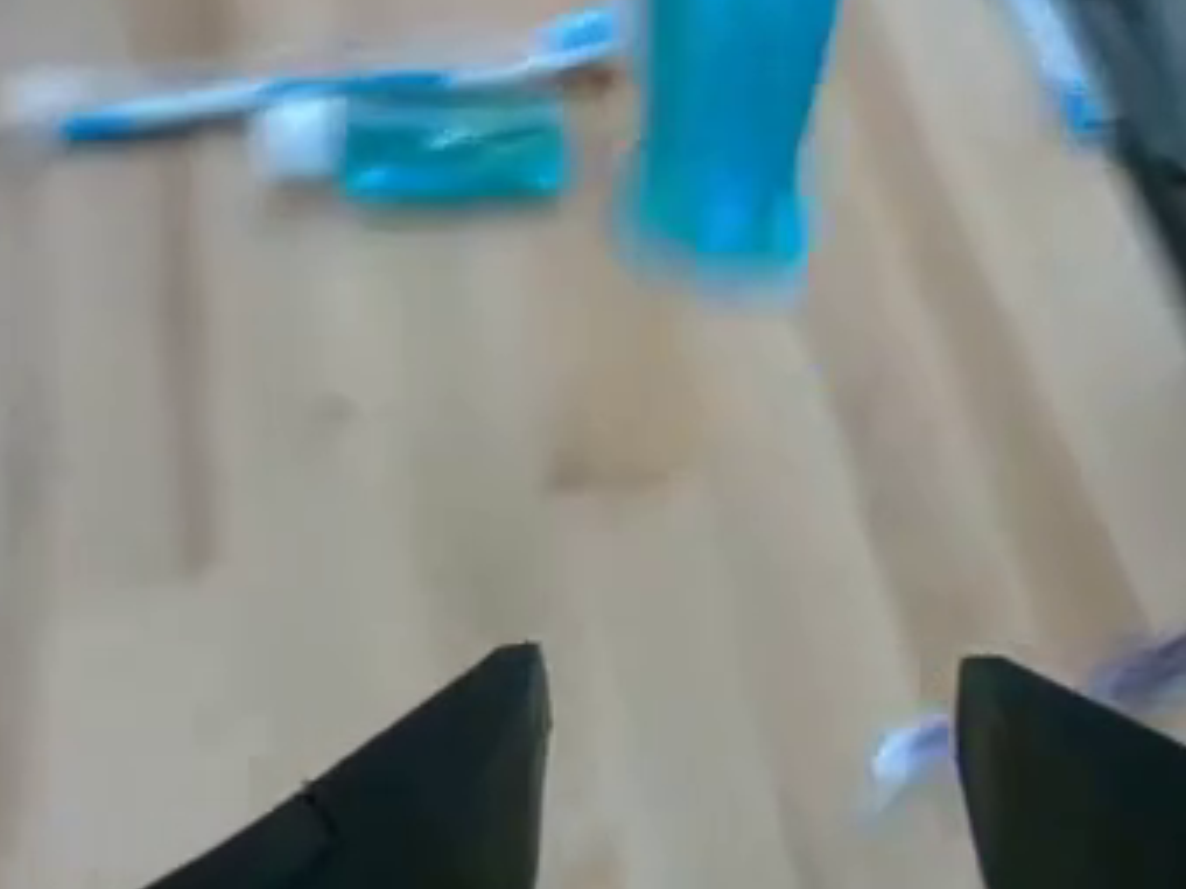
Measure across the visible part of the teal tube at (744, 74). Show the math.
Real span ≈ 2.4 cm
Opposite edges: (640, 70), (818, 77)
Apparent span = √((818 - 640)² + (77 - 70)²) = 178 px
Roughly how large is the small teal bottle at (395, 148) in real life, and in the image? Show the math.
Real span ≈ 9.7 cm
Opposite edges: (253, 148), (568, 148)
Apparent span = 568 - 253 = 315 px
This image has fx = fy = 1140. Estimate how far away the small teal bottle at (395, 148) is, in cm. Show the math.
Depth = focal length · real span / apparent span = 1140 · 9.7 / 315 = 35.1 cm
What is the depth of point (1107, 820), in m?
0.077
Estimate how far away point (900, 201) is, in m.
0.386
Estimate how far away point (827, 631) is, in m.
0.312
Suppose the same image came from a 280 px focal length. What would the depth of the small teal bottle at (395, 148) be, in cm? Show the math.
Depth = focal length · real span / apparent span = 280 · 9.7 / 315 = 8.6 cm
